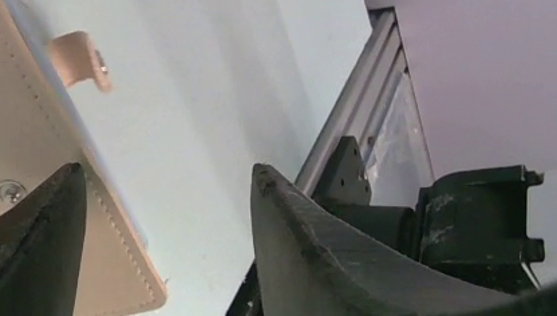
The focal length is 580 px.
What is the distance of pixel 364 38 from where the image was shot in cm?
57.3

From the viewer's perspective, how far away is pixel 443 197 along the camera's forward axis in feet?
1.30

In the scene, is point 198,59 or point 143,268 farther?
point 198,59

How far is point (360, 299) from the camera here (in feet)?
0.22

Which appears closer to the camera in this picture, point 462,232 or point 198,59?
point 198,59

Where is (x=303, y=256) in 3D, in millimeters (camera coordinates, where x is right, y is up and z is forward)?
(3, -15, 90)

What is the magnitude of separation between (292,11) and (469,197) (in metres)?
0.18

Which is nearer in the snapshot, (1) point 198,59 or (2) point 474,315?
(2) point 474,315

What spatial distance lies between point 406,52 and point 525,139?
16.7 centimetres

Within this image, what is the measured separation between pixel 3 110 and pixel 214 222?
20.8cm

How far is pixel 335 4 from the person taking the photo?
51.2cm

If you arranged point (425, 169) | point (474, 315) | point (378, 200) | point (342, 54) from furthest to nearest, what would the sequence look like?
1. point (425, 169)
2. point (378, 200)
3. point (342, 54)
4. point (474, 315)

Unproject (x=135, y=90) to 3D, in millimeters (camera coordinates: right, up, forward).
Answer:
(-70, 33, 273)

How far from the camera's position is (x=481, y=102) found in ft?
2.30

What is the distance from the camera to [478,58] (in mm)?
668

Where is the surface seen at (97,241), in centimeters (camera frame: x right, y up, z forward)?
(-4.9, -2.3, 15.1)

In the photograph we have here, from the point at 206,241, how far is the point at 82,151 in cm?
19.2

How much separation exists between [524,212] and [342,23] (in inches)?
9.15

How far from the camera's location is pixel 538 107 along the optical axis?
0.68 m

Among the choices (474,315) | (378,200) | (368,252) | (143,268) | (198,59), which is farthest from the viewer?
(378,200)

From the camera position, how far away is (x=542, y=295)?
4.0cm

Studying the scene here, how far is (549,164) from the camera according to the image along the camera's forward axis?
72.4 cm

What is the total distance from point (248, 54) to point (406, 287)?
311 millimetres
